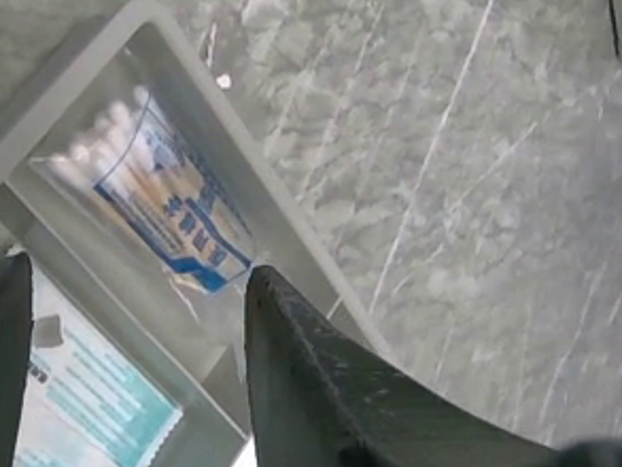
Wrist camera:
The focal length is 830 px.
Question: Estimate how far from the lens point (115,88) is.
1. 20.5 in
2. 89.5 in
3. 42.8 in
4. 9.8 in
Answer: 4

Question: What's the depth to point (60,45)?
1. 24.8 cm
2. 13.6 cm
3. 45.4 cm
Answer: 1

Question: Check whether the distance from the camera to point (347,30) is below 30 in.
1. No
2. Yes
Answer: 2

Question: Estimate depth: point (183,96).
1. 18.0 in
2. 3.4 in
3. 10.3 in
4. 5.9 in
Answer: 3

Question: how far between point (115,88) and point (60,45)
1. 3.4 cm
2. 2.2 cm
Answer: 2

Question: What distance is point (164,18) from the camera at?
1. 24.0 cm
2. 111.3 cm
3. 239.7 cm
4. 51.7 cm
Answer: 1

